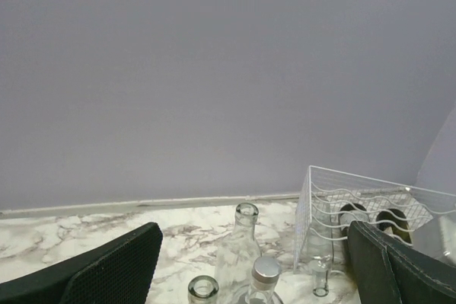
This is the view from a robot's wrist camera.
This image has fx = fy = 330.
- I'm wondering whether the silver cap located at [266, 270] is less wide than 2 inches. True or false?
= true
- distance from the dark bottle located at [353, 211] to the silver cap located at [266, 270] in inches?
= 17.4
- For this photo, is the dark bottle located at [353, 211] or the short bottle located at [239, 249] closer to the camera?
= short bottle
